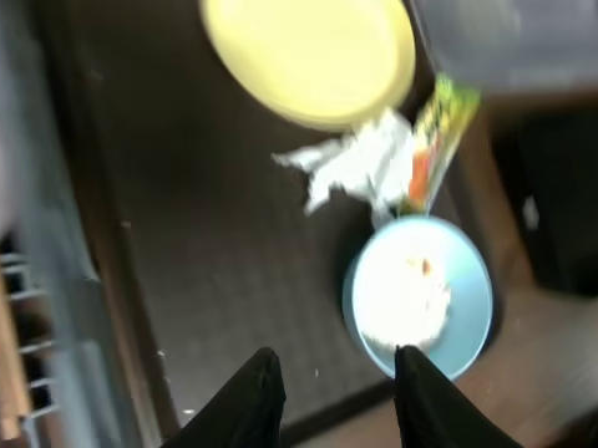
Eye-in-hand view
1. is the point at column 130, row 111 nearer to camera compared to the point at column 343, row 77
yep
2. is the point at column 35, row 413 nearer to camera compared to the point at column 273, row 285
yep
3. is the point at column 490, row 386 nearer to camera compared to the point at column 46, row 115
nope
